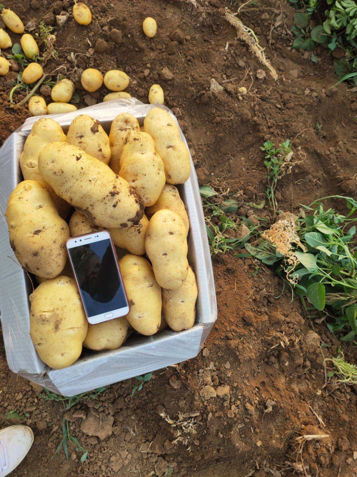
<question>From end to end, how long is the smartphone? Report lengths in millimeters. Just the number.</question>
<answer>151</answer>
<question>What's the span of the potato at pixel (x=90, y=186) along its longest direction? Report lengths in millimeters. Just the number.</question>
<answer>195</answer>
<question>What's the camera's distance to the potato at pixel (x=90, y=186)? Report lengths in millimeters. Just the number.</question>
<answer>623</answer>
